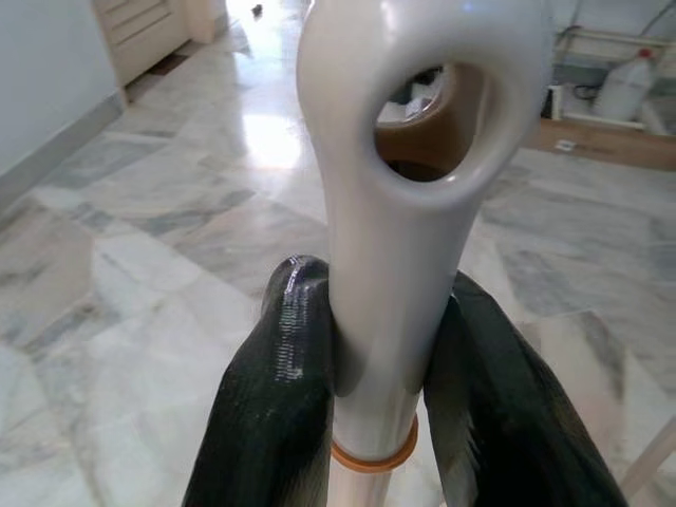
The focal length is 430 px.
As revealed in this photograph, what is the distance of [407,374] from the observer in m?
0.08

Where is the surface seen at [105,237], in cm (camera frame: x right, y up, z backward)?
(-60.3, 3.9, -108.8)

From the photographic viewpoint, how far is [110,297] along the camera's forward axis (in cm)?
95.8

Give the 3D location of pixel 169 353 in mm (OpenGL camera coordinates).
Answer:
(-352, -207, -874)

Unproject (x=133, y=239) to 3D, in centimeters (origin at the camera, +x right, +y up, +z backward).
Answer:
(-52.9, 3.3, -108.6)

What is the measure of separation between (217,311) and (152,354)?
6.07 inches

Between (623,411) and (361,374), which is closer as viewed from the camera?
(361,374)

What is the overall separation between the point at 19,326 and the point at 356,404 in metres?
1.07

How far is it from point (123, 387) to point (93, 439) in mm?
100

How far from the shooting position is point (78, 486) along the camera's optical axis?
72.4 cm

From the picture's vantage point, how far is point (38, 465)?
744 millimetres

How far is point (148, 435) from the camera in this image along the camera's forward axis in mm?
777

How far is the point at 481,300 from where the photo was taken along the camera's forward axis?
0.09 meters

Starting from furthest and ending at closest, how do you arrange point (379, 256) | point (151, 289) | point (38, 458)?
1. point (151, 289)
2. point (38, 458)
3. point (379, 256)

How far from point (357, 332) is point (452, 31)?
0.05m

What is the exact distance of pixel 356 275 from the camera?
6.7 centimetres

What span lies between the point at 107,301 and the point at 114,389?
21.5 centimetres

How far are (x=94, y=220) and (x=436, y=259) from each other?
1261 mm

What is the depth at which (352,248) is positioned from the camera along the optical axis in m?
0.07

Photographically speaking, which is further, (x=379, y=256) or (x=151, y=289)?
(x=151, y=289)

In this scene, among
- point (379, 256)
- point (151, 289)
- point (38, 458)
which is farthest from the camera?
point (151, 289)

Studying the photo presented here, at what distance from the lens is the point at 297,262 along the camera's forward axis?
0.308 ft
